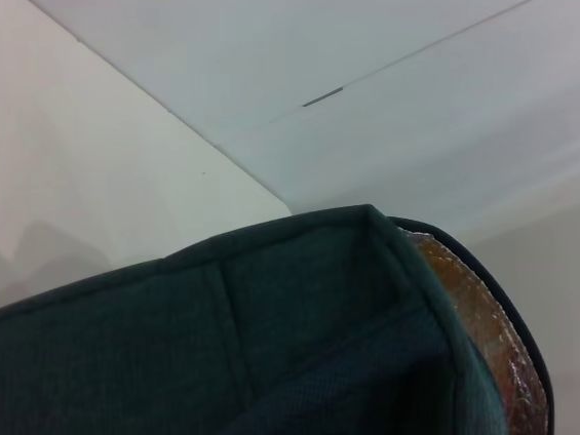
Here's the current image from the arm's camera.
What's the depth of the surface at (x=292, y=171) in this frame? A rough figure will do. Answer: Around 75cm
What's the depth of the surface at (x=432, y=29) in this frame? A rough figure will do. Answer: Around 55cm
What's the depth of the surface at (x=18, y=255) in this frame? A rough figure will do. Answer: Around 29cm
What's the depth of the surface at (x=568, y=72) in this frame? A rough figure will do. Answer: Around 71cm
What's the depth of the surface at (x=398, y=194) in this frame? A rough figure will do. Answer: Around 94cm
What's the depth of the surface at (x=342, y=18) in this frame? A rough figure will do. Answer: Around 50cm
